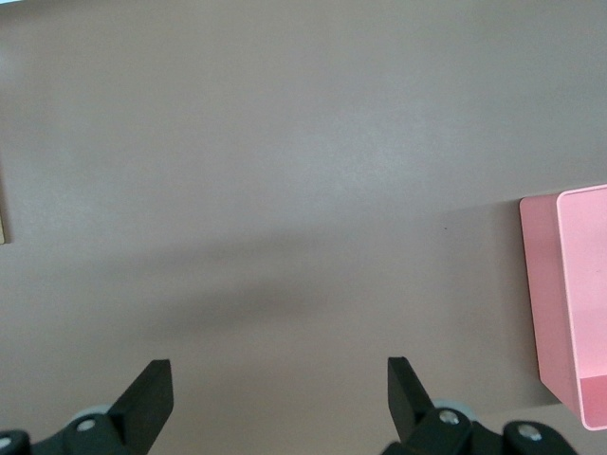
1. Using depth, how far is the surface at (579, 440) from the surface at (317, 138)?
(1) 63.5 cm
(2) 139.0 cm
1
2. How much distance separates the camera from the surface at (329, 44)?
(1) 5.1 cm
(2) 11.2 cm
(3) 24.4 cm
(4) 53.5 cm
4
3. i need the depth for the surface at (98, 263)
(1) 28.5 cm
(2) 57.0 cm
2
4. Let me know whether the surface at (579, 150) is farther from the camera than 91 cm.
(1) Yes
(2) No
2
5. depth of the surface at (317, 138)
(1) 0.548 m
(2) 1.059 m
1
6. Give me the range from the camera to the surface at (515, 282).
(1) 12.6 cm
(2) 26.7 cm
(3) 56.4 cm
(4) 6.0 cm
3
